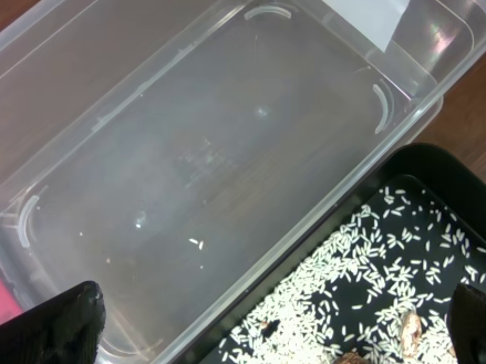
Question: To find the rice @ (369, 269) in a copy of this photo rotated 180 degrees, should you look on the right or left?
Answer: left

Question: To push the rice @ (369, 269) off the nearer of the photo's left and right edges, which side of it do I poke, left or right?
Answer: left

